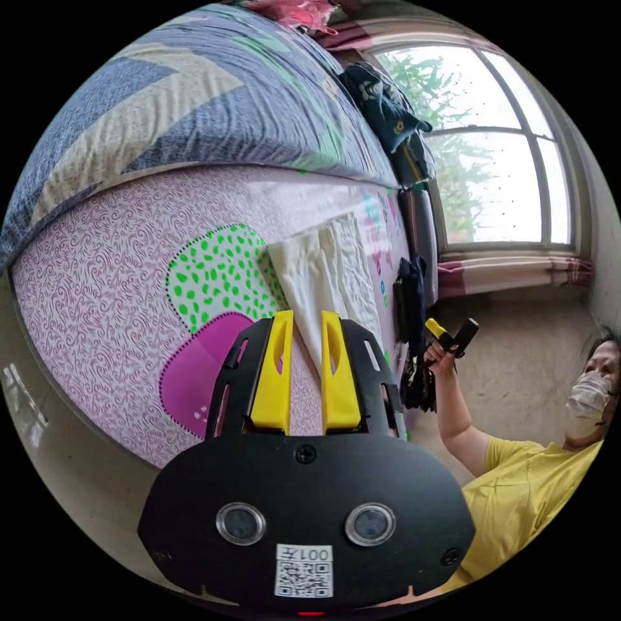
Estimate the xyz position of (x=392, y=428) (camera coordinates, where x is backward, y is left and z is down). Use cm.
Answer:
(-6.1, -3.1, 4.4)

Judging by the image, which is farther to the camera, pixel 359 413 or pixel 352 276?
pixel 352 276

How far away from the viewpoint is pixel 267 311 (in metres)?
0.174

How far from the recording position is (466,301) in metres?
1.345

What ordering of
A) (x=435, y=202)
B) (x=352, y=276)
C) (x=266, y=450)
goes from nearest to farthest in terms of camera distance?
(x=266, y=450) → (x=352, y=276) → (x=435, y=202)

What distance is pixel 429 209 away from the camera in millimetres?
887

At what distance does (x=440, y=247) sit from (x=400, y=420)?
1762 mm

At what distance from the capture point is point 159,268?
0.314 feet

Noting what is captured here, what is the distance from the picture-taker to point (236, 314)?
14.7 centimetres

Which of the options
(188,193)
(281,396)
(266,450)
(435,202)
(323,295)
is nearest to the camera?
(266,450)

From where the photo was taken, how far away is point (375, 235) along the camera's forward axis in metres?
0.455

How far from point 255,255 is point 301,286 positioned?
0.224 feet

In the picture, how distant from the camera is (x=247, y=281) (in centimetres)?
15.6

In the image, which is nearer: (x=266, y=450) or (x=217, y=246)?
(x=266, y=450)

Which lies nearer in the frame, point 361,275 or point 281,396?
point 281,396

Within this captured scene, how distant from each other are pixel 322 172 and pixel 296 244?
16.5 centimetres

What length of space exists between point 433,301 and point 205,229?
1469 millimetres

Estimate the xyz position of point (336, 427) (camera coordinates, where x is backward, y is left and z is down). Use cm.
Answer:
(-6.2, -0.9, 4.2)

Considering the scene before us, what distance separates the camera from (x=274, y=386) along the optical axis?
0.245 feet

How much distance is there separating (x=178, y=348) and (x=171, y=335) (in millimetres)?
10

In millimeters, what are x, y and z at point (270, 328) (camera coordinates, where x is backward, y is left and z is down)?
(-106, 26, 7)

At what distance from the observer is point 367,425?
0.060 meters

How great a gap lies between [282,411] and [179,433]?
0.346 ft
